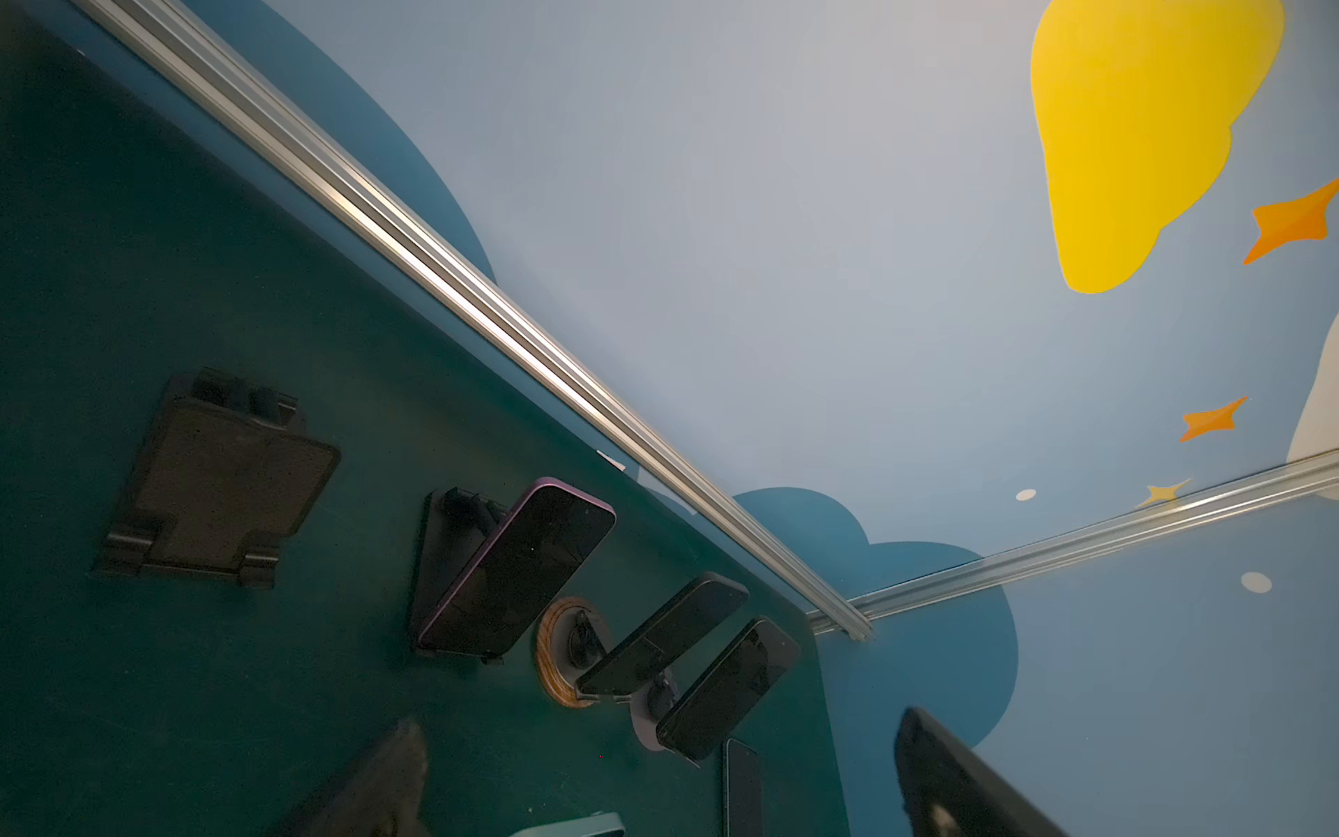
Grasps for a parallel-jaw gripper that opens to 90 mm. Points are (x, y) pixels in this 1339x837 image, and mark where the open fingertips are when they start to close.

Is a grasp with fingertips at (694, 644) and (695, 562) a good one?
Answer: Yes

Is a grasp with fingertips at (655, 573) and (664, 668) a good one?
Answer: No

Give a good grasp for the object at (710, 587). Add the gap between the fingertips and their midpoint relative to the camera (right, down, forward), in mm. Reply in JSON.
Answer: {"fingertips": [[691, 559], [703, 647]], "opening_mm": 64, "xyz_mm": [29, 100, 366]}

